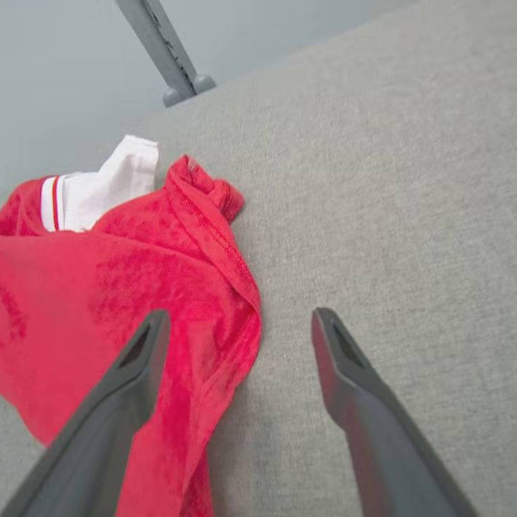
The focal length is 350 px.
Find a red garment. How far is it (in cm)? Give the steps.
Pixel: (42, 299)
Opposite edges: (36, 437), (236, 191)
Span in pixels = sqrt((236 - 36)^2 + (437 - 191)^2) = 317 px
Physical span ≈ 20.5 cm
Distance from the camera = focal length * physical span / span in pixels = 350 * 20.5 / 317 = 22.6 cm
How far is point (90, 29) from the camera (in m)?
0.607
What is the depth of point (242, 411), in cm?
19.3
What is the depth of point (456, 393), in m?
0.160
